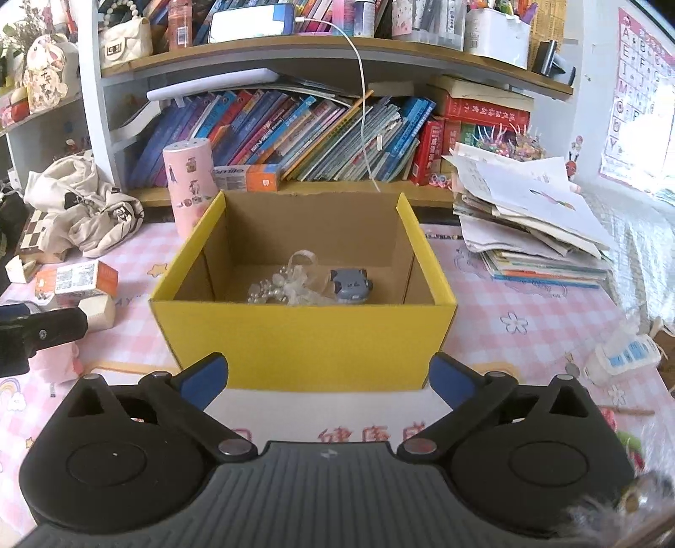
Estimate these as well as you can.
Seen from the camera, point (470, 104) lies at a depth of 520 mm.
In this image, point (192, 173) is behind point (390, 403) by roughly 159 mm.
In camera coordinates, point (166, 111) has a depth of 521 mm.
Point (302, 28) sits 424 mm from the camera.
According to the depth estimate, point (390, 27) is 433 mm from the camera.
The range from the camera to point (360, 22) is 385 mm.
